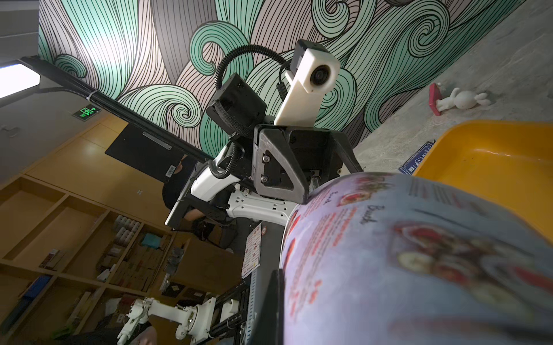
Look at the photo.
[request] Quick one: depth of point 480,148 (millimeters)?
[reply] about 387 millimeters
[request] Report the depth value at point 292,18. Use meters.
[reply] about 0.535 meters
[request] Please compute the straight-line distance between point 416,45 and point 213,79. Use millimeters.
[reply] about 627 millimeters
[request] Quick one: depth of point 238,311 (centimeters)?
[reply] about 76.1 centimeters
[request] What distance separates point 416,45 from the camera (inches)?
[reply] about 22.9 inches
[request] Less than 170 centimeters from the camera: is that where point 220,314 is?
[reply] yep
